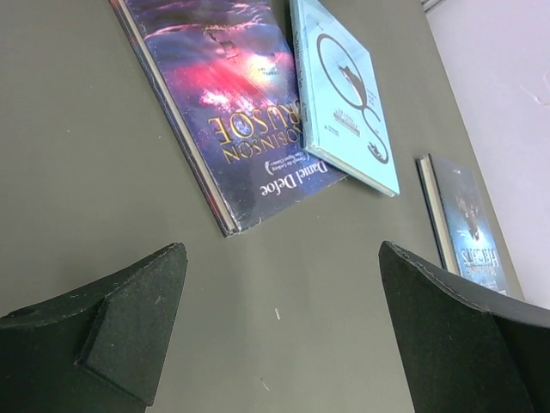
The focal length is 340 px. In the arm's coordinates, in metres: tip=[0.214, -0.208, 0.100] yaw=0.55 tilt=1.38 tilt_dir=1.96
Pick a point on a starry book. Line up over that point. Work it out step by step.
Starry book: at (468, 253)
Where the gripper would land: (192, 283)
Gap right in the picture ≈ 0.374 m
Gap up in the picture ≈ 0.091 m
Picture right, in the arm's axes = (cos(yaw), sin(yaw)) = (cos(0.55), sin(0.55)) = (0.853, 0.523)
Picture up, in the arm's axes = (-sin(yaw), cos(yaw)) = (-0.523, 0.853)
Move = gap right × picture right + gap up × picture up = 0.374 × (0.853, 0.523) + 0.091 × (-0.523, 0.853) = (0.271, 0.273) m
New position = tip + move = (0.214, -0.208) + (0.271, 0.273) = (0.485, 0.065) m
Distance to move = √(0.271² + 0.273²) = 0.385 m
Lined up before moving (within 0.02 m)? 0.385 ≥ 0.02, so no
